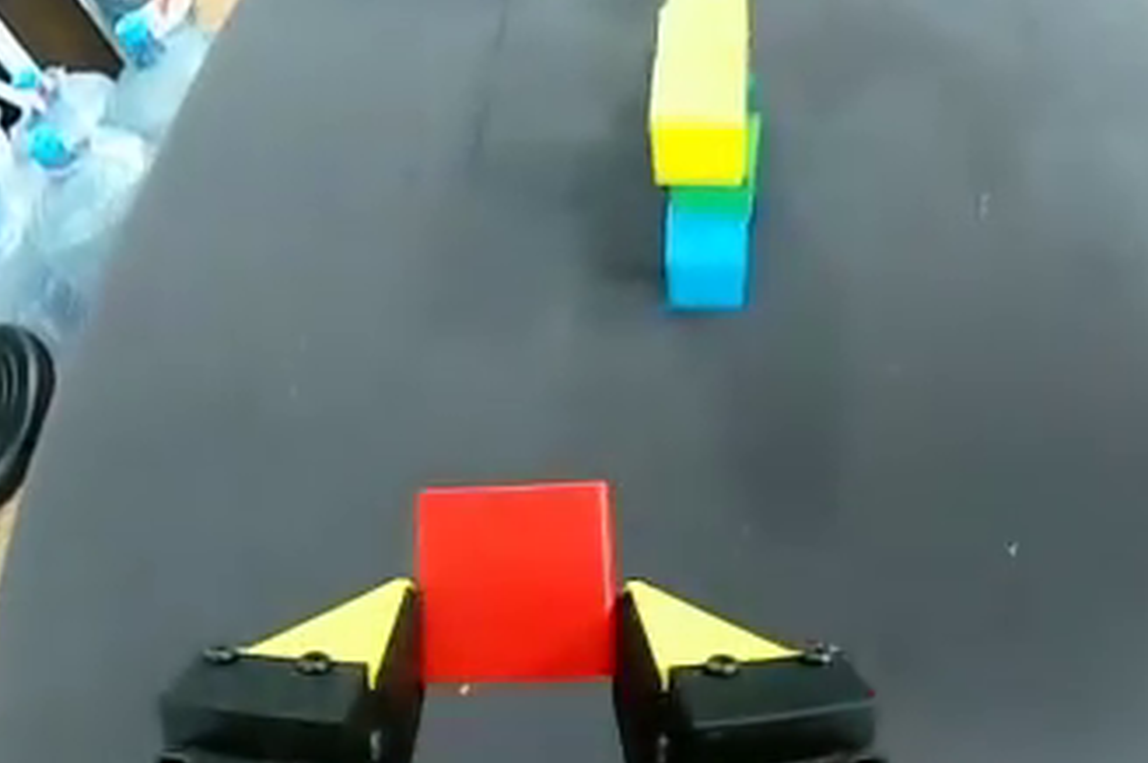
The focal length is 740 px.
- If a sheet slid horizontally across the camera's lens and covered the red cube at <509, 558> before the blue cube at <705, 243>, which side did it come in from, left or right?
- Left.
- Turn the picture upside down. Is the red cube at <509, 558> now to the right or left of the blue cube at <705, 243>?
- Right.
- If both were the same real size, which would look smaller in the photo: the blue cube at <705, 243> or the red cube at <509, 558>?
- The blue cube.
